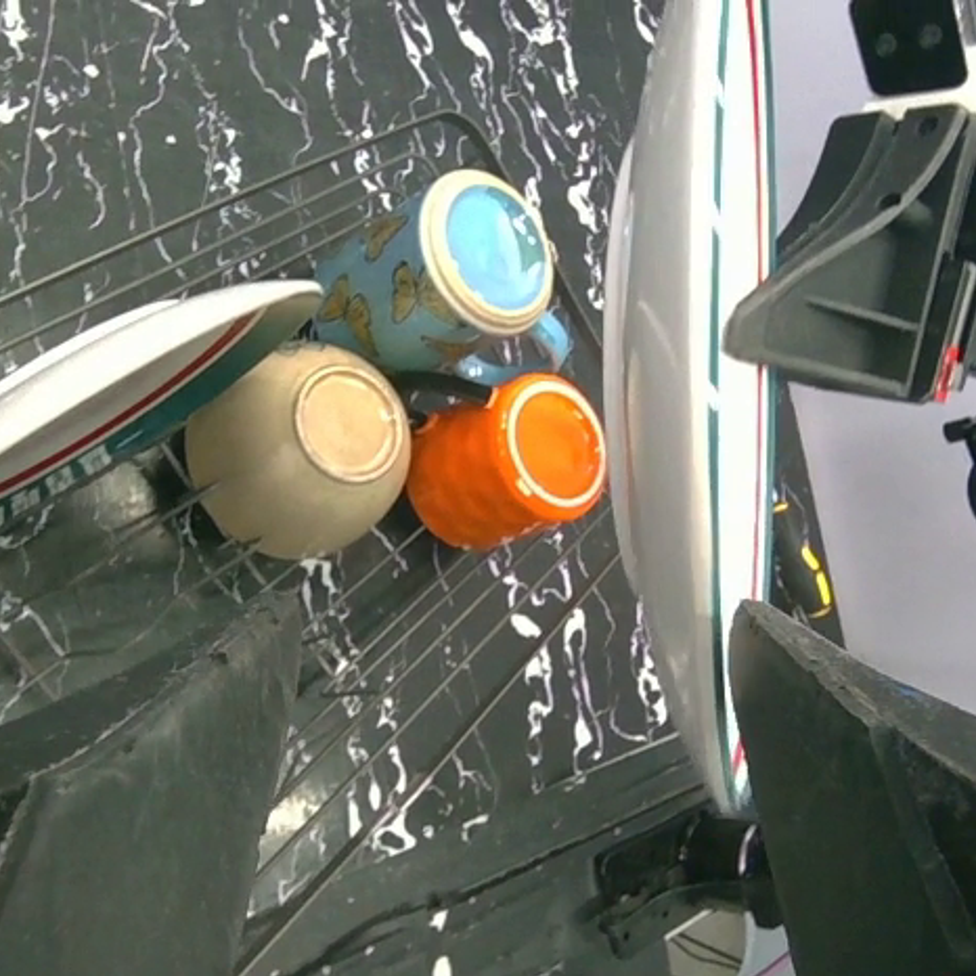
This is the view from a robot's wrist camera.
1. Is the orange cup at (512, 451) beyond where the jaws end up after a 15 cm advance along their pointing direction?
yes
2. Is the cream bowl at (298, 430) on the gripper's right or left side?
left
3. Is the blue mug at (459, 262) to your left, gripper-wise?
yes
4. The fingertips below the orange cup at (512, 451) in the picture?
yes
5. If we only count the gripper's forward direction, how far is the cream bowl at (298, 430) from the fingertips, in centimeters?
21.3
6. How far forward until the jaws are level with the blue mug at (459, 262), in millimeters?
282
